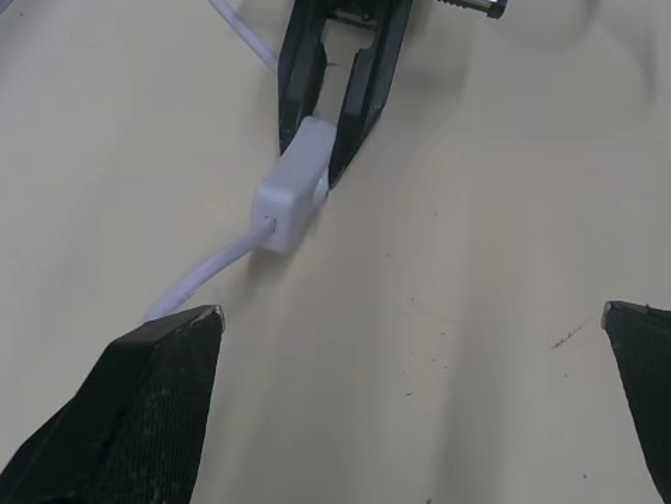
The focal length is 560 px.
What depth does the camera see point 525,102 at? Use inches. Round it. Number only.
9
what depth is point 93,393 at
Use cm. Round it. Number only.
7
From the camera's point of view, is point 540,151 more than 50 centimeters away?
No.
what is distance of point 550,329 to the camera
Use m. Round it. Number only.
0.20
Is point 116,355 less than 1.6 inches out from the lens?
No.
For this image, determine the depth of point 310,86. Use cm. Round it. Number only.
22
